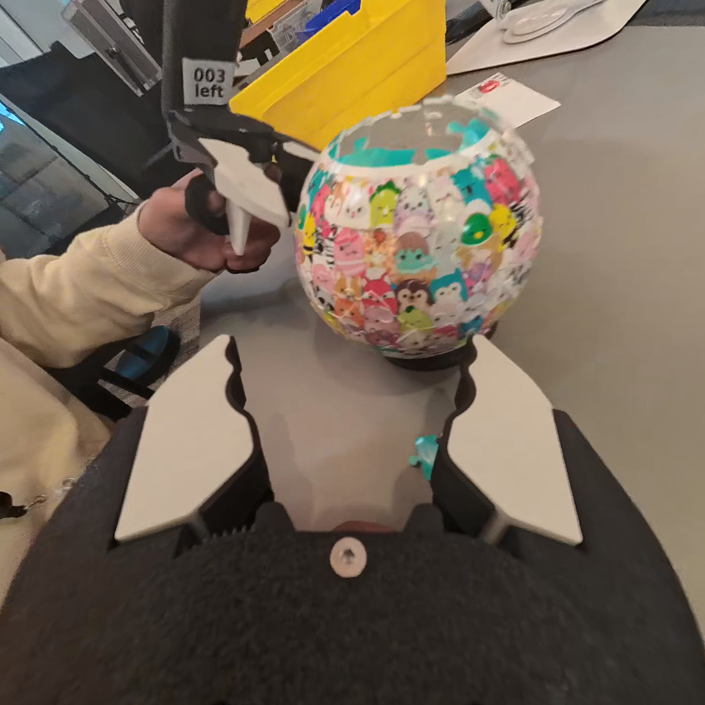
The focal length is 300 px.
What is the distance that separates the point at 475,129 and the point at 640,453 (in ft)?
0.523

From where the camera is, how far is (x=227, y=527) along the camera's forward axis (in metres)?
0.067

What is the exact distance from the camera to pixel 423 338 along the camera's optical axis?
0.456 ft

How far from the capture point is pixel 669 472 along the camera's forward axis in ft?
0.425

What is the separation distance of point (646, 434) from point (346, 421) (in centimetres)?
15.8

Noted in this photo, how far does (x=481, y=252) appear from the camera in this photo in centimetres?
11.5

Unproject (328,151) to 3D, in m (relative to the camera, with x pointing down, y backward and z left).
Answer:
(-0.093, -0.136, 0.011)

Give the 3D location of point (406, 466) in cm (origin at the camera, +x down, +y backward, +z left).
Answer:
(6.8, -17.5, -3.2)

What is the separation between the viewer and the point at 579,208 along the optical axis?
22.2cm

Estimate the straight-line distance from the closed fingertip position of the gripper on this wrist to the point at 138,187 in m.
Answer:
1.214

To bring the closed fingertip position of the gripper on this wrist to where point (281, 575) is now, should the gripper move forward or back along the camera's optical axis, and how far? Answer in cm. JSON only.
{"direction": "back", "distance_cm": 9.7}

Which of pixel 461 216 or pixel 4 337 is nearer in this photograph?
pixel 461 216

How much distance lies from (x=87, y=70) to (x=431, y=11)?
1.375 meters

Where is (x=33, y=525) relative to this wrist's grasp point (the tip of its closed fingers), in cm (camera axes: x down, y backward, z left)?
(13.3, -6.7, 22.6)

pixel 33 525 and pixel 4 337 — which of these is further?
pixel 4 337

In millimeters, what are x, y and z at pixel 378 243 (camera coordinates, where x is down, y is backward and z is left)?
(-43, -116, -10)

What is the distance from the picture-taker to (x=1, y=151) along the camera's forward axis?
3039 millimetres

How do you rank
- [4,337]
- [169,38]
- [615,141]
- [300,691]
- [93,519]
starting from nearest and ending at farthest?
[300,691], [93,519], [169,38], [615,141], [4,337]

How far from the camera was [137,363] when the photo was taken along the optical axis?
1555mm

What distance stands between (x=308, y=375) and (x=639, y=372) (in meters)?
0.206

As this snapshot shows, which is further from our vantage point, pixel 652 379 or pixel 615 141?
pixel 615 141

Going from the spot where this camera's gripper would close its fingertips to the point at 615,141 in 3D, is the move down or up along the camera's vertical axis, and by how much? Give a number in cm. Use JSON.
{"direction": "up", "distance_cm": 16.3}

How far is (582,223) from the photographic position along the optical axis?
21.4cm

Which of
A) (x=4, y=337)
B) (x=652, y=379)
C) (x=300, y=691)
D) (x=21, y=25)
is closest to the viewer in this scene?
(x=300, y=691)

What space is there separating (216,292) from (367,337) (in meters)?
0.301

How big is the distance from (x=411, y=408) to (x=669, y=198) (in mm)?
222

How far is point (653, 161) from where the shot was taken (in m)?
0.218
